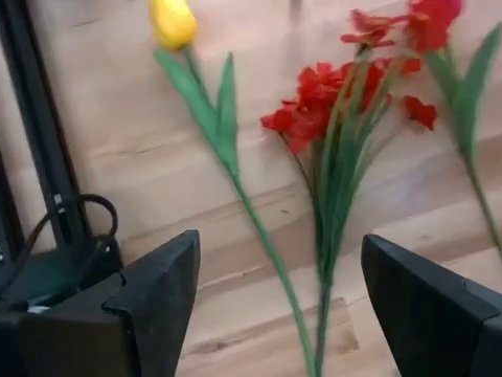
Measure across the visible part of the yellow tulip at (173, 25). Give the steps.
Actual span ~ 3.3 cm
Opposite edges: (153, 25), (197, 25)
Span in the image = 197 - 153 = 44 px
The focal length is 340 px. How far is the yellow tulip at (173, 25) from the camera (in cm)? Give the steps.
Depth = focal length * actual span / span in the image = 340 * 3.3 / 44 = 25.5 cm
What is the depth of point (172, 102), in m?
0.279
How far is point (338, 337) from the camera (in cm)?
27.6
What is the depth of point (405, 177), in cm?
28.3
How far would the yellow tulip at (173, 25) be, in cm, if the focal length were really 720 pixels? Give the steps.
Depth = focal length * actual span / span in the image = 720 * 3.3 / 44 = 54.0 cm
